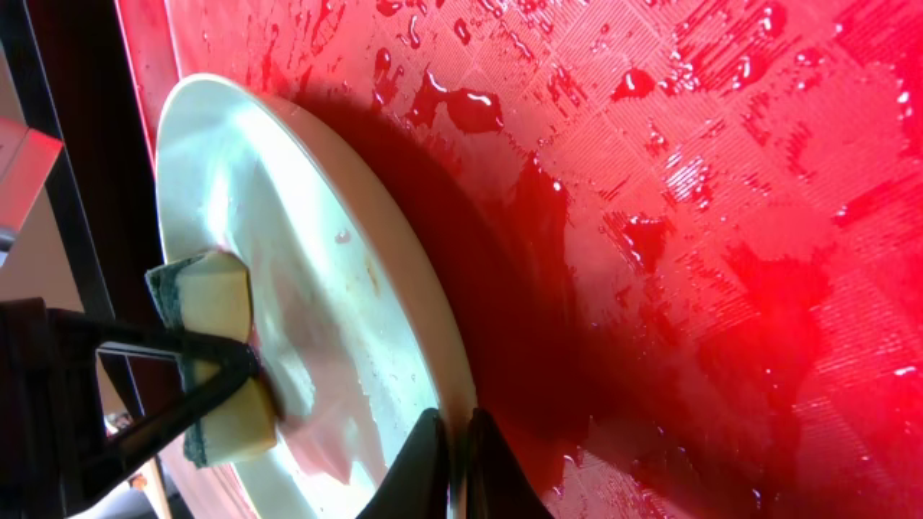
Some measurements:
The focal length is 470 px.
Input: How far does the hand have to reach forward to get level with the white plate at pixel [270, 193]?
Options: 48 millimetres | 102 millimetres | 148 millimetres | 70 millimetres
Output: 70 millimetres
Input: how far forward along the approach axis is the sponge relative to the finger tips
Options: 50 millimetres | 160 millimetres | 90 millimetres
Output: 90 millimetres
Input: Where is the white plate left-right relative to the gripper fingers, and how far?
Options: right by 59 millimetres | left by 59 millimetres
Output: left by 59 millimetres
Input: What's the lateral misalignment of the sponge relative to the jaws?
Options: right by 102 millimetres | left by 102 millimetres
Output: left by 102 millimetres
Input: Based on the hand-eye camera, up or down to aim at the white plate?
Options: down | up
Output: up
